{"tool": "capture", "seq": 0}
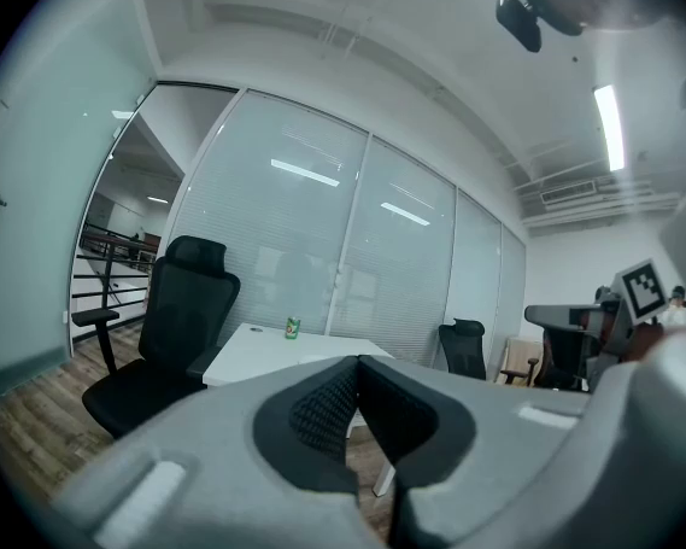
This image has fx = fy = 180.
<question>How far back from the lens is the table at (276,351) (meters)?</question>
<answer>0.71 m</answer>
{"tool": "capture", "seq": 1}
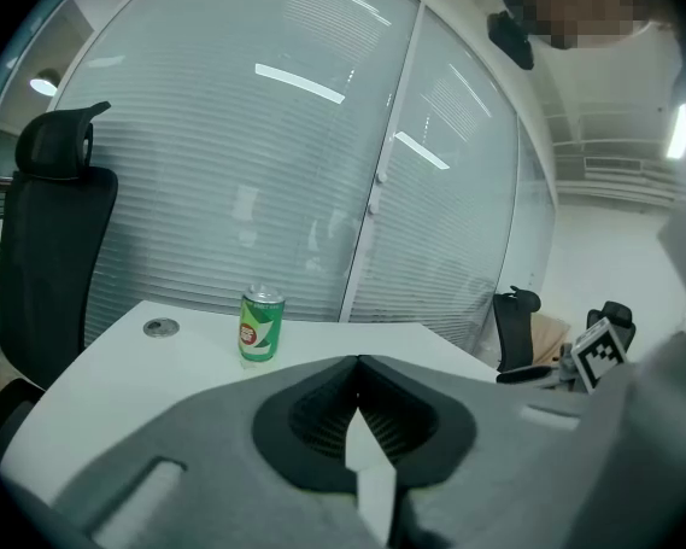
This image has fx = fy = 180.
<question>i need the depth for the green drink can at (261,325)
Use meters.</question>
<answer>0.25 m</answer>
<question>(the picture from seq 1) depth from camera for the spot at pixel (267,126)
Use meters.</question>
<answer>0.35 m</answer>
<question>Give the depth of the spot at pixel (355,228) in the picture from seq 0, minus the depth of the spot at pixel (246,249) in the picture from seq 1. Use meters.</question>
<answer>0.84 m</answer>
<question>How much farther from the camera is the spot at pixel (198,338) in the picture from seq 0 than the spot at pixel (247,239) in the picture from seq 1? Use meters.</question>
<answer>0.34 m</answer>
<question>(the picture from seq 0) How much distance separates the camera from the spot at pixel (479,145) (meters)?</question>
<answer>1.95 m</answer>
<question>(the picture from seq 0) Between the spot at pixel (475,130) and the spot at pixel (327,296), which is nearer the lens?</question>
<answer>the spot at pixel (327,296)</answer>
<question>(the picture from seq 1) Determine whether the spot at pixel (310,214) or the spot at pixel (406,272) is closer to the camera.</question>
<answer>the spot at pixel (310,214)</answer>
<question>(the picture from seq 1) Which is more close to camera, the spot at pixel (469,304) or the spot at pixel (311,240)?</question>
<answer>the spot at pixel (311,240)</answer>
